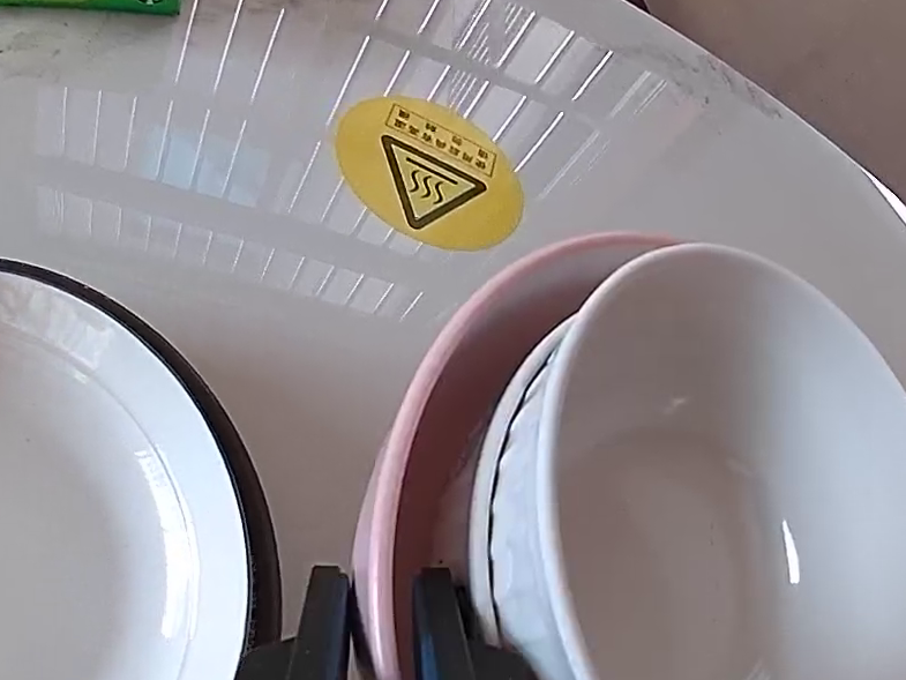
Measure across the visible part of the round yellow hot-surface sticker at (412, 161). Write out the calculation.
Physical size ~ 10.2 cm
Edges: (342, 112), (513, 232)
Size in pixels = sqrt((513 - 342)**2 + (232 - 112)**2) = 209 px
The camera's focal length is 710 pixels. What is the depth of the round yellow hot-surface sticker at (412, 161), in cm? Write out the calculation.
Depth = focal length * physical size / size in pixels = 710 * 10.2 / 209 = 34.7 cm
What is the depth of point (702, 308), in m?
0.14
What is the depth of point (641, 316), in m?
0.13
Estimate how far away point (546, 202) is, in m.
0.35
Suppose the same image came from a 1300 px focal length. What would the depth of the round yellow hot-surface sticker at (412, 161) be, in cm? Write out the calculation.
Depth = focal length * physical size / size in pixels = 1300 * 10.2 / 209 = 63.4 cm
